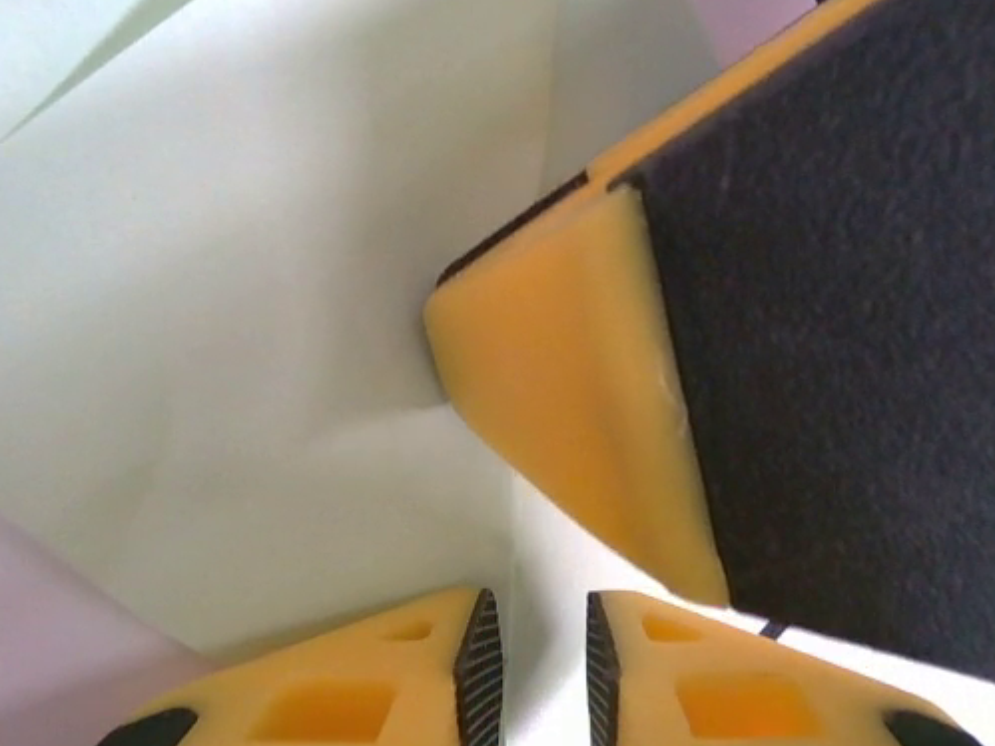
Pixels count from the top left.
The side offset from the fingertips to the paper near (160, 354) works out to 4 cm to the left.
